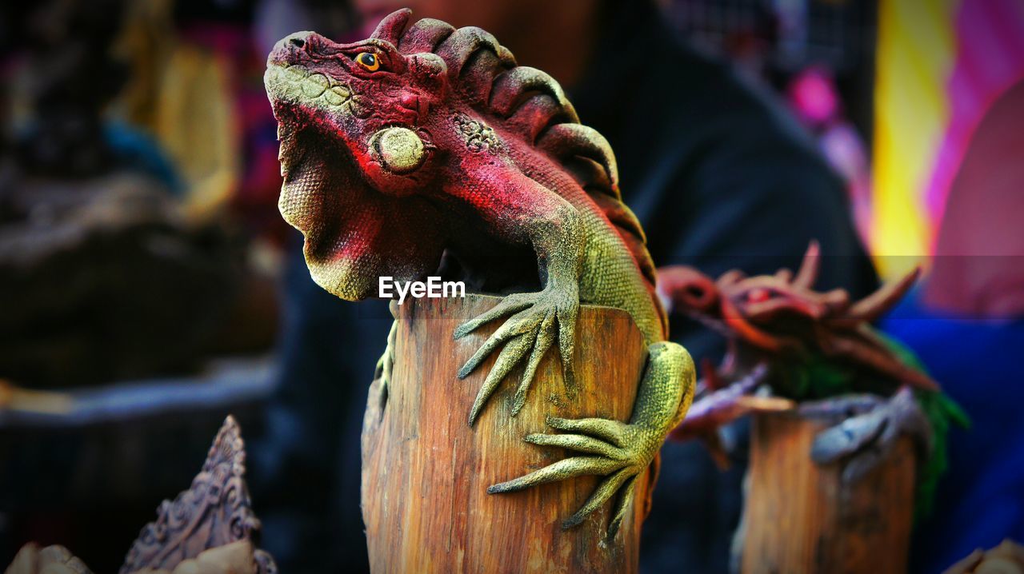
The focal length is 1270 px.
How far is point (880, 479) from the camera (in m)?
0.579
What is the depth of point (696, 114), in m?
0.759
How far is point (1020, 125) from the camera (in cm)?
74.7
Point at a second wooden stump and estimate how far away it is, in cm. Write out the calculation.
Location: (822, 505)
Edge pixels: (749, 479), (909, 536)
Size in pixels = sqrt((909 - 749)**2 + (536 - 479)**2) = 170 px
Actual size ~ 7.8 cm
Distance from the camera = focal length * actual size / size in pixels = 1270 * 7.8 / 170 = 58.3 cm
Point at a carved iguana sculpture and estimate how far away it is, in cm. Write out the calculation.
Location: (474, 215)
Edge pixels: (314, 35), (666, 432)
Size in pixels = sqrt((666 - 314)**2 + (432 - 35)**2) = 531 px
Actual size ~ 18.5 cm
Distance from the camera = focal length * actual size / size in pixels = 1270 * 18.5 / 531 = 44.2 cm
